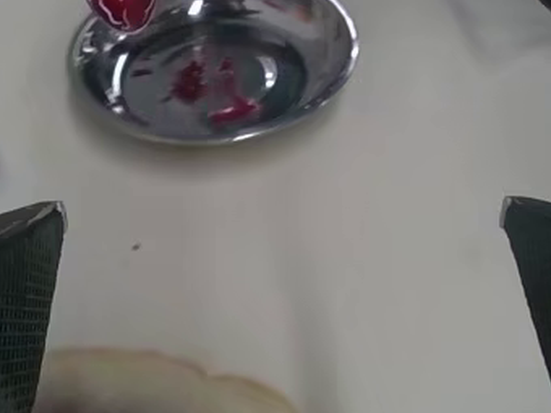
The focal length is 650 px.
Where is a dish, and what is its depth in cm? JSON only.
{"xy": [323, 46], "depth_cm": 32.3}
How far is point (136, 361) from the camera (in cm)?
22.4
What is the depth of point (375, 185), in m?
0.276
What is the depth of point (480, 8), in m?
0.361
